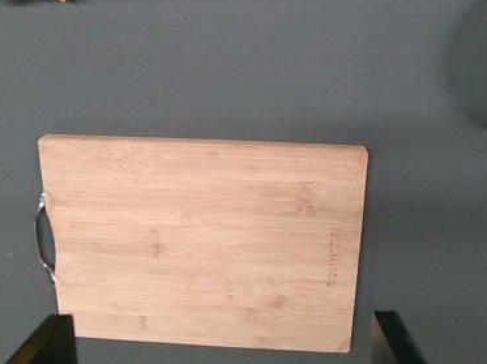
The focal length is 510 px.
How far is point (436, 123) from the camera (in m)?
0.491
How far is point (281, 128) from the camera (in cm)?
50.2
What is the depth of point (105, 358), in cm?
59.9
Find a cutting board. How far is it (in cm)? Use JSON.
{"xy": [219, 243], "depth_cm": 53.1}
